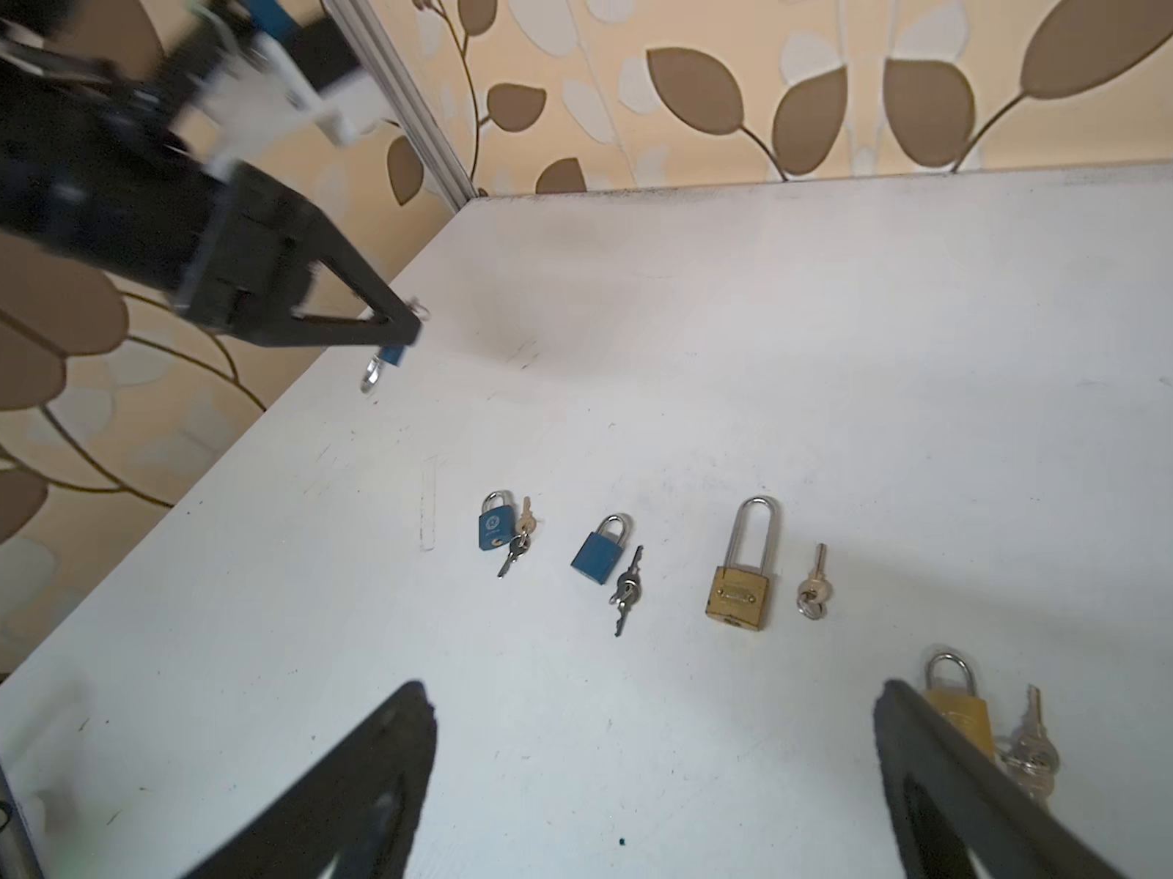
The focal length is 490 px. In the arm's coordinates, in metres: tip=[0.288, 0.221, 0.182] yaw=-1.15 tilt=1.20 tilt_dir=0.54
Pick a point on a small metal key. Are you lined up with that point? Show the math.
Small metal key: pixel (815, 590)
Where the gripper would land, going straight down: (762, 807)
Error right in the image ≈ 0.042 m
Error up in the image ≈ 0.086 m
Image right, in the arm's axes = (cos(yaw), sin(yaw)) = (cos(-1.15), sin(-1.15)) = (0.408, -0.913)
Image up, in the arm's axes = (-sin(yaw), cos(yaw)) = (0.913, 0.408)
Move = error right × image right + error up × image up = 0.042 × (0.408, -0.913) + 0.086 × (0.913, 0.408) = (0.096, -0.003) m
New position = tip + move = (0.288, 0.221) + (0.096, -0.003) = (0.384, 0.218) m
Distance to move = √(0.096² + (-0.003)²) = 0.096 m
Lined up (within 0.02 m)? 0.096 ≥ 0.02, so no
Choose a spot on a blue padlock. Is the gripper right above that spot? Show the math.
Blue padlock: pixel (600, 551)
Where the gripper would land, going straight down: (762, 807)
Error right in the image ≈ -0.081 m
Error up in the image ≈ 0.125 m
Image right, in the arm's axes = (cos(yaw), sin(yaw)) = (cos(-1.15), sin(-1.15)) = (0.408, -0.913)
Image up, in the arm's axes = (-sin(yaw), cos(yaw)) = (0.913, 0.408)
Move = error right × image right + error up × image up = -0.081 × (0.408, -0.913) + 0.125 × (0.913, 0.408) = (0.081, 0.125) m
New position = tip + move = (0.288, 0.221) + (0.081, 0.125) = (0.369, 0.346) m
Distance to move = √(0.081² + 0.125²) = 0.149 m
Lined up (within 0.02 m)? 0.149 ≥ 0.02, so no
